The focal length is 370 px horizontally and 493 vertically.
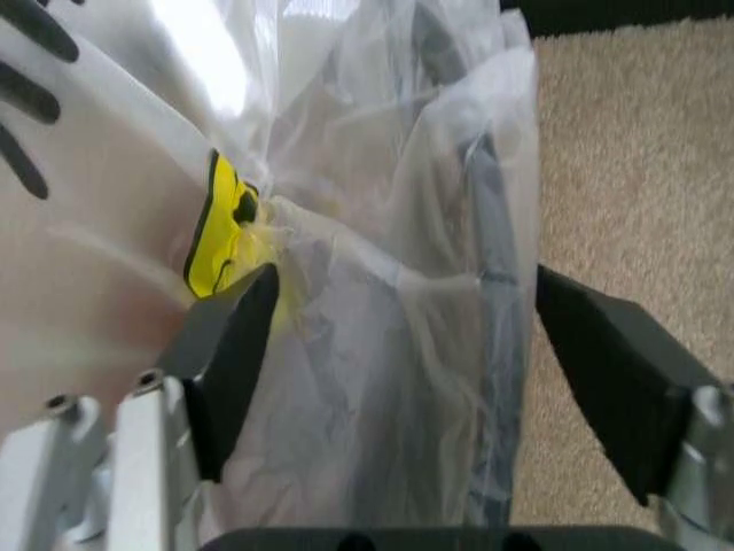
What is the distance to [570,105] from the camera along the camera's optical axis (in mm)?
366

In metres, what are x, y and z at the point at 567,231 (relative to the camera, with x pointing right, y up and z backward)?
(0.189, 0.034, -0.344)

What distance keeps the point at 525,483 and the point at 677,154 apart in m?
0.268

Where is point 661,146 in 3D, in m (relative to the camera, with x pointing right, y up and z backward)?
(0.280, 0.094, -0.345)

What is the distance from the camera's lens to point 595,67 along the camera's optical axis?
1.208 ft

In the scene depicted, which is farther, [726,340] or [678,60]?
[678,60]

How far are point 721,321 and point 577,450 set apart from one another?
0.483ft

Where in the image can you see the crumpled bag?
[380,286]

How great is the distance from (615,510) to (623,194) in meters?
0.207

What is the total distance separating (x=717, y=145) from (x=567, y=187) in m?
0.135

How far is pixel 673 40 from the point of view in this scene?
1.185ft

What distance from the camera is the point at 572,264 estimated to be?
33.7cm

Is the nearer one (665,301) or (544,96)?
(665,301)

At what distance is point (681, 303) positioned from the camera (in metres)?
0.317

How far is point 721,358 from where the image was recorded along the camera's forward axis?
0.305 meters

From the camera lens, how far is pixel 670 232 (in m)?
0.330

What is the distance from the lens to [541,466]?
0.309m
